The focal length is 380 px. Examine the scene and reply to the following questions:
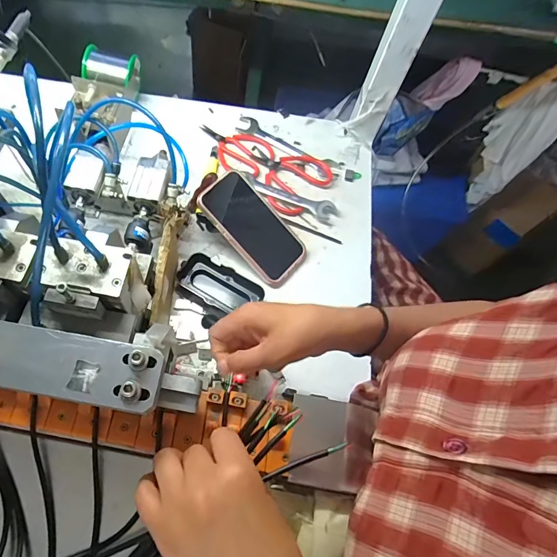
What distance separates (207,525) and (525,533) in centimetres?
14.8

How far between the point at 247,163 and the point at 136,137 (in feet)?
0.586

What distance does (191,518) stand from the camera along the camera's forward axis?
0.638ft

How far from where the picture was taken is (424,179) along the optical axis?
109.5 centimetres

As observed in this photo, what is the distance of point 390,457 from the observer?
0.260 metres

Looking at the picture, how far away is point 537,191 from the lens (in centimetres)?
108.6

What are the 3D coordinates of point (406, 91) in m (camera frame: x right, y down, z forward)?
(0.266, -0.410, 0.898)

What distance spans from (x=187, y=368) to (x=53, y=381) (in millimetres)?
217

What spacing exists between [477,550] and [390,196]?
0.953 m

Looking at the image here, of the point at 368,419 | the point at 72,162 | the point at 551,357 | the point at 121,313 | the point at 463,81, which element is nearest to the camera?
the point at 551,357

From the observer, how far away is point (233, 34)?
4.359 feet

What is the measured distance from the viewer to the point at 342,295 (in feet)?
1.744

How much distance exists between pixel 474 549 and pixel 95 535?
0.238m

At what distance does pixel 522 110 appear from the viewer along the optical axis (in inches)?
35.51

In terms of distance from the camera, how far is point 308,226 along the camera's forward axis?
0.555 metres

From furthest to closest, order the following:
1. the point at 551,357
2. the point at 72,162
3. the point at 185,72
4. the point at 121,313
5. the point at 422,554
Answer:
the point at 185,72 → the point at 72,162 → the point at 121,313 → the point at 551,357 → the point at 422,554

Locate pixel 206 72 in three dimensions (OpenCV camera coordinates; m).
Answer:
(-0.314, -0.850, 1.549)

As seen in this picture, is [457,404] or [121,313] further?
[121,313]

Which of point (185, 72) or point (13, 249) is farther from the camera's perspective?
point (185, 72)

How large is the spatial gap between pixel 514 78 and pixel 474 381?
0.801 metres

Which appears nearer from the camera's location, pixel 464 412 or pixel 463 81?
pixel 464 412

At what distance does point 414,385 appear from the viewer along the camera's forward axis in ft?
0.926

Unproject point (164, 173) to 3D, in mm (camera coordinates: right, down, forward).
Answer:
(-135, -121, 422)
